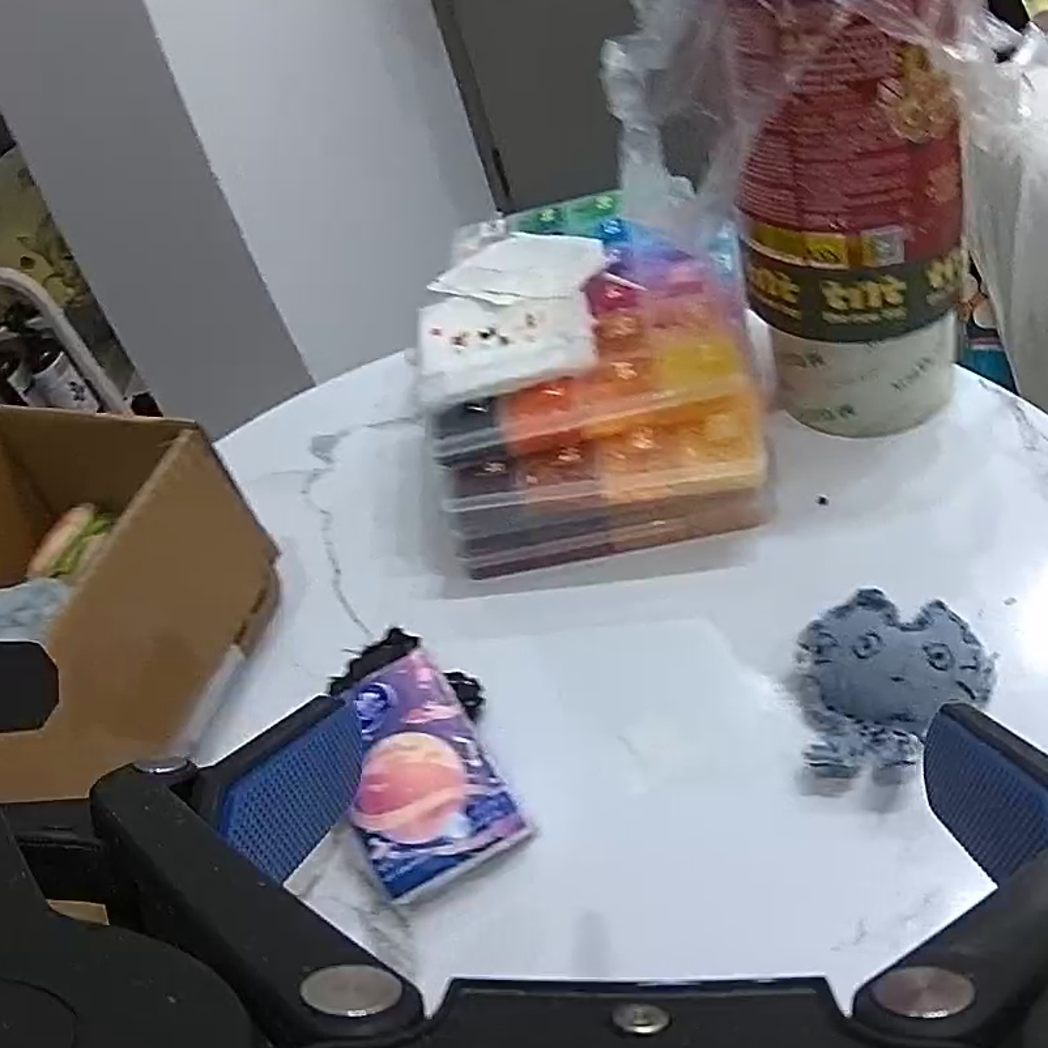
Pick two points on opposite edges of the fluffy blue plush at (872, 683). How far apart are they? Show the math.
Physical span ≈ 6.3 cm
Endpoints: (815, 728), (959, 617)
Span in pixels = sqrt((959 - 815)^2 + (728 - 617)^2) = 182 px
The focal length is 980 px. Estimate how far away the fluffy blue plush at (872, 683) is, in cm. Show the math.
Distance = focal length * physical span / span in pixels = 980 * 6.3 / 182 = 33.9 cm
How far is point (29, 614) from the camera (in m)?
0.332
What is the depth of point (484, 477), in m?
0.384
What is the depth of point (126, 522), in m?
0.319
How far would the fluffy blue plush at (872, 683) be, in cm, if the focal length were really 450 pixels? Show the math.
Distance = focal length * physical span / span in pixels = 450 * 6.3 / 182 = 15.6 cm
